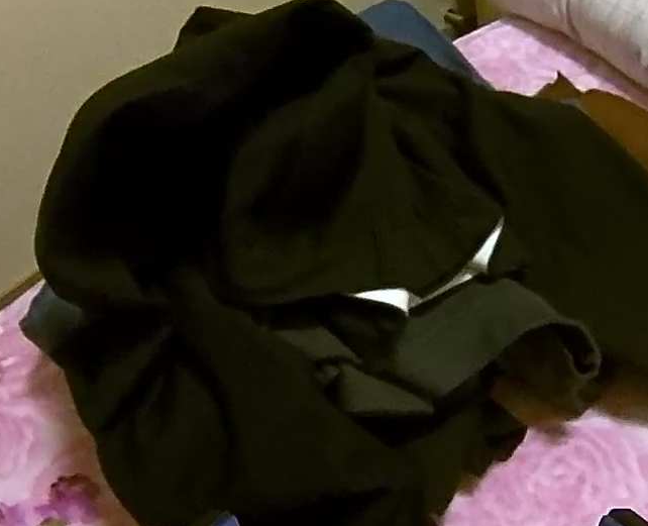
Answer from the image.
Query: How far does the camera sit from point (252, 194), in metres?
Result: 0.482
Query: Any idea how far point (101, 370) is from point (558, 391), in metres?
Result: 0.331
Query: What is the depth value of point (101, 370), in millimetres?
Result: 491
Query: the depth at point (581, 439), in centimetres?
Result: 51.6
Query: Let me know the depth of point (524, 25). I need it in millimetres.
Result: 1085
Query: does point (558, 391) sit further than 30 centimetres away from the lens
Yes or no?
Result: Yes
